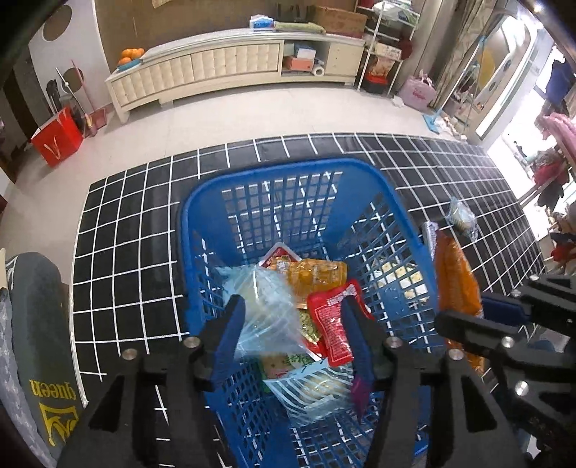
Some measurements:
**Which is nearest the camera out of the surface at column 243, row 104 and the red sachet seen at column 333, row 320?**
The red sachet seen at column 333, row 320

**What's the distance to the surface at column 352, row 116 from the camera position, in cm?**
Approx. 118.7 centimeters

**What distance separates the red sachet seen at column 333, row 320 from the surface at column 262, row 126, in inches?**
Approx. 43.5 inches

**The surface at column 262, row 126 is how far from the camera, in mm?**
Approx. 1054 millimeters

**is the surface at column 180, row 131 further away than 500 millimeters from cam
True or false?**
True

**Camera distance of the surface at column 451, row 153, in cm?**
Approx. 44.6 centimeters

